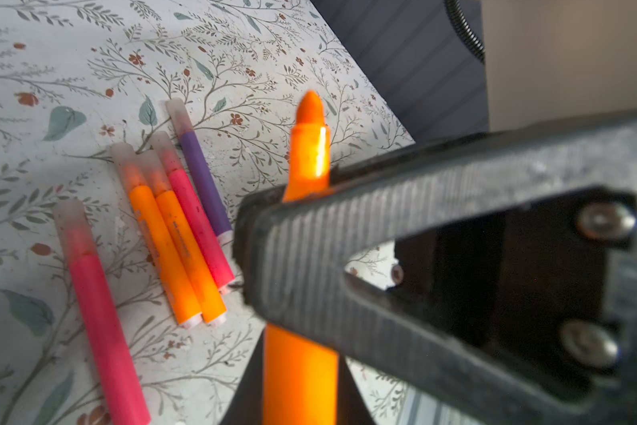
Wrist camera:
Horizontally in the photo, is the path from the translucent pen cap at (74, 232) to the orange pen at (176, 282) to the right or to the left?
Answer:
right
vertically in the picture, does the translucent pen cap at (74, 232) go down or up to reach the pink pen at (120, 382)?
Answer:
down
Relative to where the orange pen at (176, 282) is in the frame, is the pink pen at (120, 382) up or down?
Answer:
down
